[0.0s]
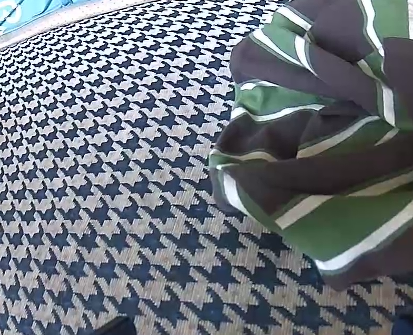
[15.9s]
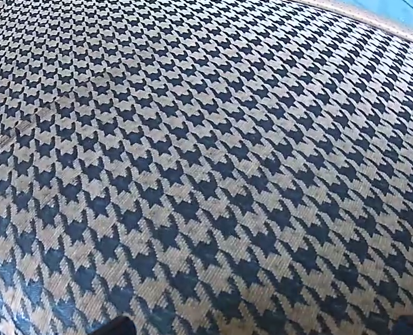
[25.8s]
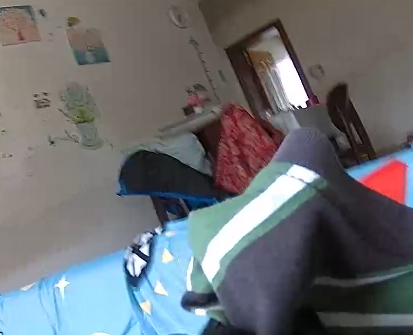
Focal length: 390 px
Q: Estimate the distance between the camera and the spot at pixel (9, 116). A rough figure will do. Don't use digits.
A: two hundred two centimetres
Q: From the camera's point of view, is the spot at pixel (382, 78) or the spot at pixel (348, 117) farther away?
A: the spot at pixel (382, 78)
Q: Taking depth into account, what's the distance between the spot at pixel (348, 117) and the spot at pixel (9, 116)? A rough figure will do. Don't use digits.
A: two hundred eleven centimetres
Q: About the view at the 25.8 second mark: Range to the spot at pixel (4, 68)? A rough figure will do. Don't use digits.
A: two hundred eight centimetres
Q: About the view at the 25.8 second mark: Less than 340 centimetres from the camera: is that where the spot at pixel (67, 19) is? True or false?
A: true
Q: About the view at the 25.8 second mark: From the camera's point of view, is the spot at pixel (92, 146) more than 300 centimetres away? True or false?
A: false
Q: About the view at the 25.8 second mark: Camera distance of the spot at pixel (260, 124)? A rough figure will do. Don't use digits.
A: one hundred ninety-five centimetres
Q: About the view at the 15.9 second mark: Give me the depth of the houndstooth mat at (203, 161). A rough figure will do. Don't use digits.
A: twenty-six centimetres
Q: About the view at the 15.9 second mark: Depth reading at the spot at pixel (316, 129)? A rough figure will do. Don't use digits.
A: thirty centimetres
